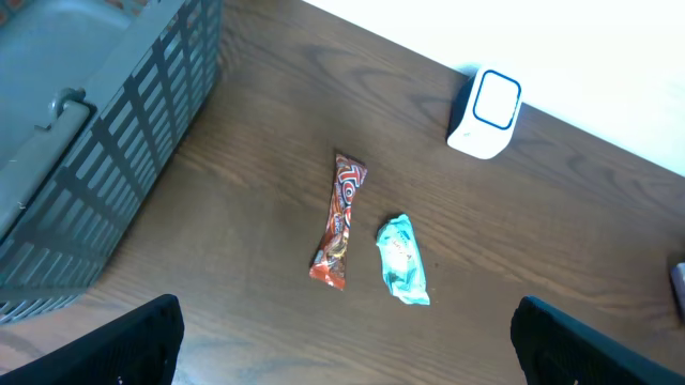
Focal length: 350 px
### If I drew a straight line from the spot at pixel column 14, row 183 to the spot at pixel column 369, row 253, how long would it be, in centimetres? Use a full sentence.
As the crow flies, the spot at pixel column 14, row 183 to the spot at pixel column 369, row 253 is 38.4 cm.

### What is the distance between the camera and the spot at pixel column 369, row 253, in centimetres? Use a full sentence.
In camera coordinates, the spot at pixel column 369, row 253 has a depth of 49.0 cm.

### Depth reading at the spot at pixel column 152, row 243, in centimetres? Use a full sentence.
The distance between the lens and the spot at pixel column 152, row 243 is 41.8 cm.

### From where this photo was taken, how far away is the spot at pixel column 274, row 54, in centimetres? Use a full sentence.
The camera is separated from the spot at pixel column 274, row 54 by 55.1 cm.

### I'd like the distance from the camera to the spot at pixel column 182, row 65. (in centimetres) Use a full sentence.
The spot at pixel column 182, row 65 has a depth from the camera of 32.1 cm.

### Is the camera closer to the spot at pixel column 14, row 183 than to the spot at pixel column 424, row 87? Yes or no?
yes

